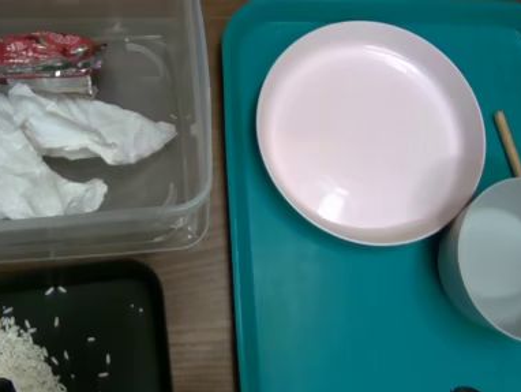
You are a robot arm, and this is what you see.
When the small plate @ 370,120 is moved to the black tray @ 109,309, does it go right or left in the photo?

left

Seen from the wrist camera, is moving the white tissue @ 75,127 toward the small plate @ 370,120 a move to the right or to the left?

right

Which way, left or right, should the red wrapper be dragged across the image to reach the small plate @ 370,120?

right

Does the white tissue measure more than 0.7 inches in width? Return a boolean.

true

